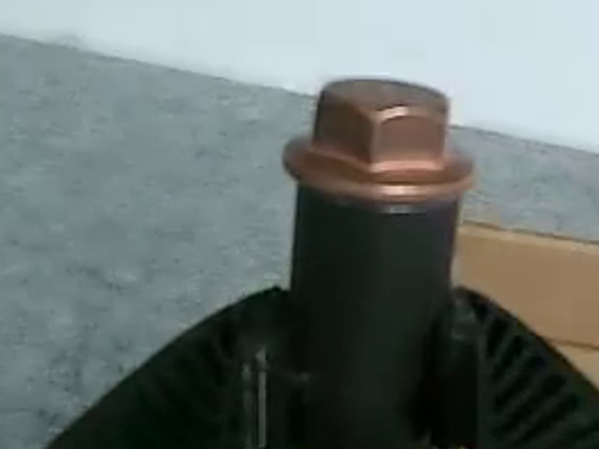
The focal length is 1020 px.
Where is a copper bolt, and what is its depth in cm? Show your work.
Location: (377, 146)
Endpoints: (377, 80), (377, 200)
Apparent span = 200 − 80 = 120 px
Physical span ≈ 1.4 cm
Distance from the camera = focal length × physical span / apparent span = 1020 × 1.4 / 120 = 11.9 cm
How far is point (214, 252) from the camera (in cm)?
35.8
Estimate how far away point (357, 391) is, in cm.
11.8
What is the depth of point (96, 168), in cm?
39.2
